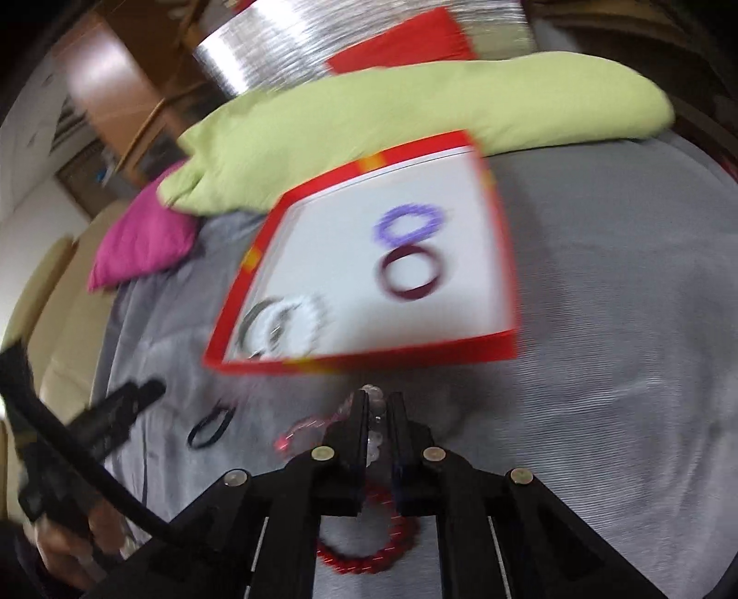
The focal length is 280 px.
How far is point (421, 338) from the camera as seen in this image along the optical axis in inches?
6.77

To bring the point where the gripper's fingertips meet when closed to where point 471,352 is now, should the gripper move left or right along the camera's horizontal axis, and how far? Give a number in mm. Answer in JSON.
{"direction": "right", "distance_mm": 50}

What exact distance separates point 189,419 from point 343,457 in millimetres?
253

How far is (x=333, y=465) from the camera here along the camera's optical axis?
0.240 ft

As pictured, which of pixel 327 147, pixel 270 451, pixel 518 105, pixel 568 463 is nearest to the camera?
pixel 568 463

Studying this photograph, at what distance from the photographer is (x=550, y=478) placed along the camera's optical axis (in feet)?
0.332

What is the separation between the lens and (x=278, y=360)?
0.184 meters

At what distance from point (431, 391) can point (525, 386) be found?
5.3 centimetres

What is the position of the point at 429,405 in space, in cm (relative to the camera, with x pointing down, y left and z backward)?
(4.4, -3.1, -15.1)

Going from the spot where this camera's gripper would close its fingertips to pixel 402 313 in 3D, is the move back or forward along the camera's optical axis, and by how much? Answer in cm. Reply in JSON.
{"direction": "forward", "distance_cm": 5.9}

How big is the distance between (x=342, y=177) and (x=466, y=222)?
7.93 inches

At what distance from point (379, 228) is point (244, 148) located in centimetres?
27.4

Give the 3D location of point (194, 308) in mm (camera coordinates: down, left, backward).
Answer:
(-27, 277, -375)

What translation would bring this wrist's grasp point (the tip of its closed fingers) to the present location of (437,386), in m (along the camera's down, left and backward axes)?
(-0.002, -0.035, -0.026)

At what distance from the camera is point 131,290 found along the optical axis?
20.76 inches

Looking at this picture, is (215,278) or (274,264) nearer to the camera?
(274,264)

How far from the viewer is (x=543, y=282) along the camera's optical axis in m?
0.158

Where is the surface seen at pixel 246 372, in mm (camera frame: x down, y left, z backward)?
(42, 112, -229)

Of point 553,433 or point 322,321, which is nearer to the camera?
point 553,433

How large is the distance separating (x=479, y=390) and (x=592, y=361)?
0.221 feet

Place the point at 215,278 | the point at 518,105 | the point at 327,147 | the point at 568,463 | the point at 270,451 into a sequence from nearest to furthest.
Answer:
the point at 568,463
the point at 270,451
the point at 518,105
the point at 327,147
the point at 215,278

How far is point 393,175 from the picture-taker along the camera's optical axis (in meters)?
0.302

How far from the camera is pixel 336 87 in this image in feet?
0.900

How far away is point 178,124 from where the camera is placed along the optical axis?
56.4cm

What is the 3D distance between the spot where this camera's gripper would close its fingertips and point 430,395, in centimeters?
3.9

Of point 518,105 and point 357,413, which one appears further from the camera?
point 518,105

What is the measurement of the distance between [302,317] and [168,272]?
55.7cm
